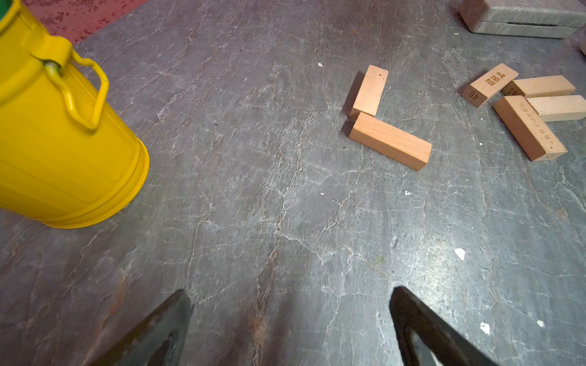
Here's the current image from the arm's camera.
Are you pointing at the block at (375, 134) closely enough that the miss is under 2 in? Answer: No.
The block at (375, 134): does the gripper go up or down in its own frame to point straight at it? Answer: Up.
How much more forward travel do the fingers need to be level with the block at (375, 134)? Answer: 14.1 cm.
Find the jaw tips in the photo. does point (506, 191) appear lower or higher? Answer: Higher.
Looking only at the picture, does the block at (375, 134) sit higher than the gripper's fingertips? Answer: Yes.
